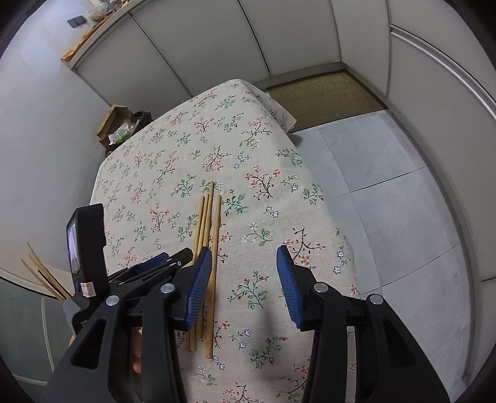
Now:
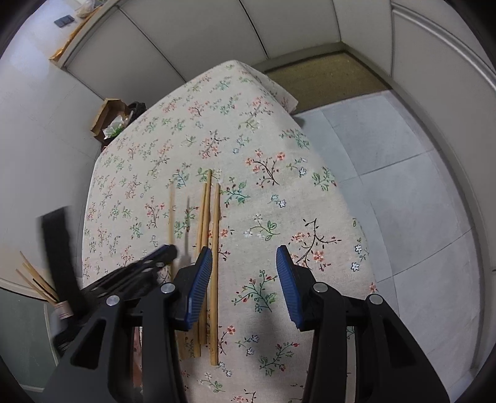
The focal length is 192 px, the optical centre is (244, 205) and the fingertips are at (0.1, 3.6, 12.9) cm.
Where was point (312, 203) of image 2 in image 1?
[301, 215]
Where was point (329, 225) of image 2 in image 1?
[315, 234]
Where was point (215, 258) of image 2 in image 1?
[214, 261]
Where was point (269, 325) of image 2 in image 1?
[260, 320]
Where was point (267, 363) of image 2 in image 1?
[258, 356]
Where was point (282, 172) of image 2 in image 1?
[276, 187]
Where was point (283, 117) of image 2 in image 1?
[280, 136]
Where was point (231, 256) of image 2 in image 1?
[228, 259]
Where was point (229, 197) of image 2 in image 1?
[229, 207]
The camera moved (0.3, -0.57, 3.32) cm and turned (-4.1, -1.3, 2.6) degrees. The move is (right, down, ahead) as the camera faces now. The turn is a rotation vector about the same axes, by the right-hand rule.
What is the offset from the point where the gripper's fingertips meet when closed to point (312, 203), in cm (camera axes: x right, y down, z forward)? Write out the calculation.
In image 1: (301, 215)
Lens distortion: small
With the camera's turn undone = (301, 215) rotated by (4.1, 1.3, -2.6) degrees = (306, 199)
Parallax in x = 306 - 312 = -6 px, too small to triangulate
Estimated depth ≈ 20.1 cm
Right of the camera ≈ 7.4 cm
Down from the camera ≈ -0.2 cm
Offset = (right, down, depth) - fingertips = (7.4, -0.2, 20.1) - (0.1, 3.6, 12.9) = (7.3, -3.8, 7.2) cm
Between the fingers? no
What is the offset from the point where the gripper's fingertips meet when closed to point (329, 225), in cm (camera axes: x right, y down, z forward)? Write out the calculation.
In image 1: (315, 234)
Lens distortion: small
With the camera's turn undone = (315, 234) rotated by (4.1, 1.3, -2.6) degrees = (320, 217)
Parallax in x = 320 - 329 = -9 px, too small to triangulate
Estimated depth ≈ 18.4 cm
Right of the camera ≈ 8.8 cm
Down from the camera ≈ 2.1 cm
Offset = (right, down, depth) - fingertips = (8.8, 2.1, 18.4) - (0.1, 3.6, 12.9) = (8.7, -1.5, 5.5) cm
Between the fingers? no
